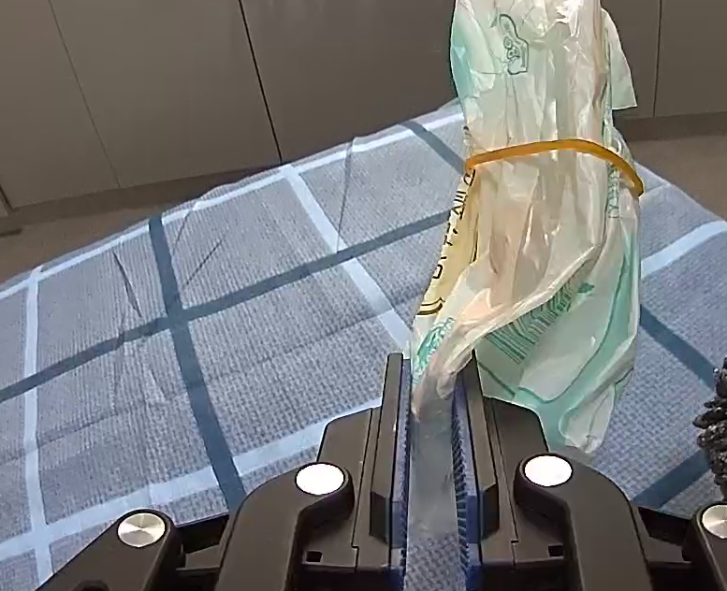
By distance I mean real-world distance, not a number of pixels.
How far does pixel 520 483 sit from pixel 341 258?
26.5 centimetres

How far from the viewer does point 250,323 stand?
30.9 cm

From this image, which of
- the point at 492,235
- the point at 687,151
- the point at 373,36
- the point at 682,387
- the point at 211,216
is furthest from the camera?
the point at 687,151

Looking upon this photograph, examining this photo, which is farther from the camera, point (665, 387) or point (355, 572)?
point (665, 387)

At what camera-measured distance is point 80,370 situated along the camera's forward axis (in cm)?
30.0

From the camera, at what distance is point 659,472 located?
0.207m

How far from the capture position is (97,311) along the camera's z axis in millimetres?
334

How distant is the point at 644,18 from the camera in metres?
0.976

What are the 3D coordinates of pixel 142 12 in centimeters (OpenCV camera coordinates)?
(-46.3, -55.3, 101.2)

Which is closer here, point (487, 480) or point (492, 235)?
point (487, 480)

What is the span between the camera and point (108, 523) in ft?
0.758

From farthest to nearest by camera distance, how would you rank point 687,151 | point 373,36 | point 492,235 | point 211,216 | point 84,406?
point 687,151 → point 373,36 → point 211,216 → point 84,406 → point 492,235

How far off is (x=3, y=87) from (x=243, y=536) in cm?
144.6

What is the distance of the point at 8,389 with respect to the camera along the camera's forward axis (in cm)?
30.0

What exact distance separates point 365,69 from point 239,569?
1.140 metres

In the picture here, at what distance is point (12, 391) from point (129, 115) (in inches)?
40.99

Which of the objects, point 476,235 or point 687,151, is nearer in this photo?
point 476,235

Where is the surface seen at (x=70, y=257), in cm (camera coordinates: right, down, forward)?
(-21.8, -2.2, 39.1)

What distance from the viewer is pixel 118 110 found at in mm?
1172

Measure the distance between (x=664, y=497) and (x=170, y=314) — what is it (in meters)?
0.268

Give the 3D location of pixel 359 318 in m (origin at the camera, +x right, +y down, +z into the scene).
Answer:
(-0.002, 0.012, 0.300)

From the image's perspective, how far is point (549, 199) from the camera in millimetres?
119

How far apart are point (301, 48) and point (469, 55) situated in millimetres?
1033
